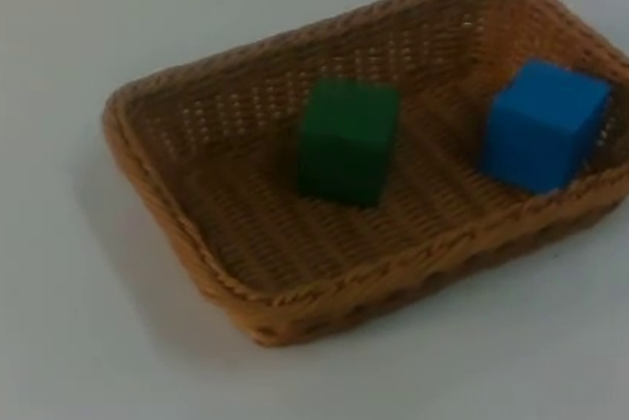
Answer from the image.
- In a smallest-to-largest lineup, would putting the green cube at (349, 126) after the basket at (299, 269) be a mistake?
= yes
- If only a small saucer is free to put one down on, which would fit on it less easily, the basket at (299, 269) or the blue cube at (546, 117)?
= the basket
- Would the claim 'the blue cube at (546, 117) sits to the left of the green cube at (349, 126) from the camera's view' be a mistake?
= yes
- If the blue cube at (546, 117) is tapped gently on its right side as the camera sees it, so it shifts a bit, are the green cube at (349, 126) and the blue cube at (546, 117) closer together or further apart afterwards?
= closer together
